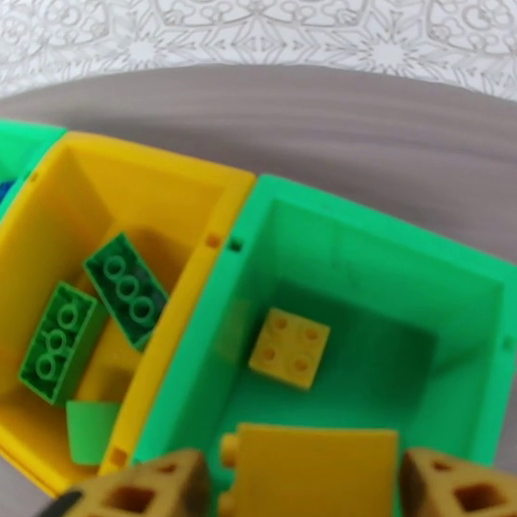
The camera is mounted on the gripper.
the yellow lego near 311,471/the green container near 487,364 closer to jaws: the yellow lego
